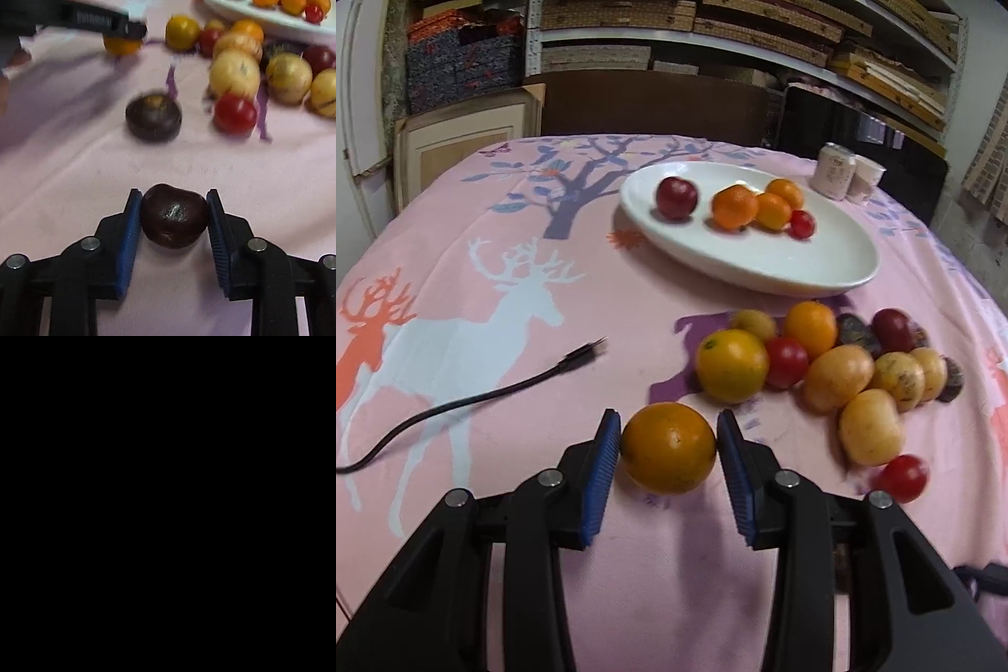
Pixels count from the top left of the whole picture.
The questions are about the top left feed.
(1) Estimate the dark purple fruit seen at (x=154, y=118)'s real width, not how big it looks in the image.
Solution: 0.039 m
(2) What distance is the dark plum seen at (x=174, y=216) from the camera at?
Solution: 0.105 m
